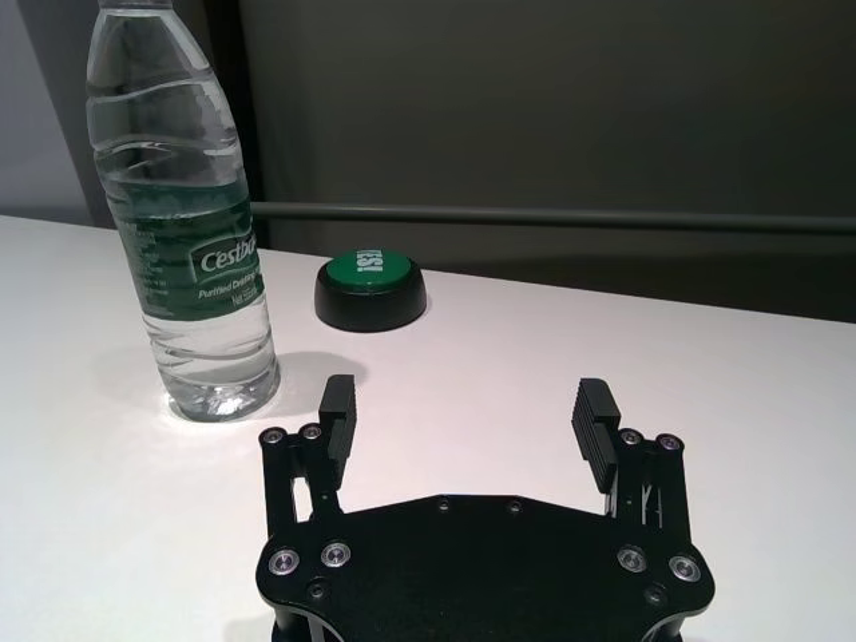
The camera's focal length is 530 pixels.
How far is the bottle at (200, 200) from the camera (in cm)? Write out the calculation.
Physical size ~ 5.7 cm
Endpoints: (116, 222), (247, 189)
Size in the image = sqrt((247 - 116)**2 + (222 - 189)**2) = 135 px
Distance from the camera = focal length * physical size / size in the image = 530 * 5.7 / 135 = 22.4 cm
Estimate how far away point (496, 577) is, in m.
0.098
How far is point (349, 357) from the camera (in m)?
0.346
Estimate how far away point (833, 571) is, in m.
0.210
